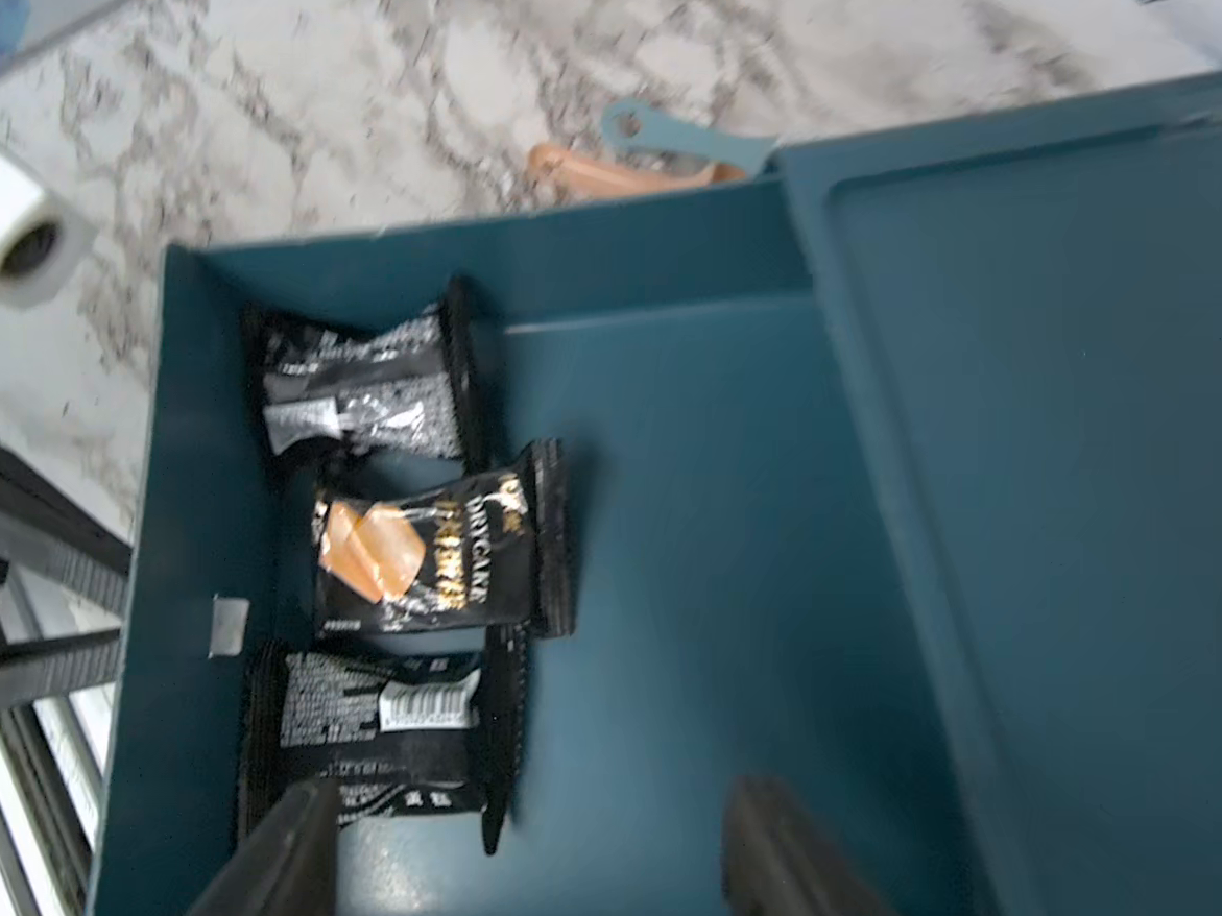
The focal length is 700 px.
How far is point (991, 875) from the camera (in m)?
0.117
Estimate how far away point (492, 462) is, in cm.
21.8
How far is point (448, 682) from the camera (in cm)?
18.9
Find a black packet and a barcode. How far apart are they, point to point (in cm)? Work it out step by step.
Black packet: at (459, 556), depth ≈ 19.6 cm
Barcode: at (410, 704), depth ≈ 18.7 cm
Difference across the image ≈ 3.8 cm
Depth difference = 19.6 - 18.7 = 0.9 cm
Straight-line distance = sqrt(difference across the image^2 + depth difference^2) = sqrt(3.8^2 + 0.9^2) = 3.9 cm
